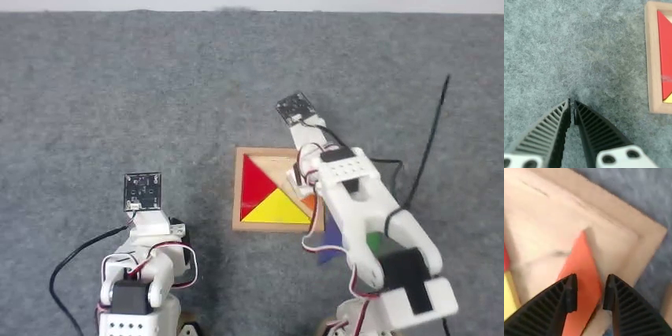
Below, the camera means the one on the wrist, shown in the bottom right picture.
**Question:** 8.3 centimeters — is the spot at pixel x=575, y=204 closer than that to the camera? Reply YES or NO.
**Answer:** NO

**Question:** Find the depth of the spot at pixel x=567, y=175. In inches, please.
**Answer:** I'd say 4.5 inches.

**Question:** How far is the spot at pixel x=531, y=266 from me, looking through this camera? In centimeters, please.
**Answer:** Maybe 12.9 centimeters.

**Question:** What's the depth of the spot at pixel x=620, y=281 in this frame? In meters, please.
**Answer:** Close to 0.117 meters.

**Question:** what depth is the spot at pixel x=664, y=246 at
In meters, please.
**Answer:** Approximately 0.133 meters.

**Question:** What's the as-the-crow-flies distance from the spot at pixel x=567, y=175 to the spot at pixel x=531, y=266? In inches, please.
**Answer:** 2.1 inches

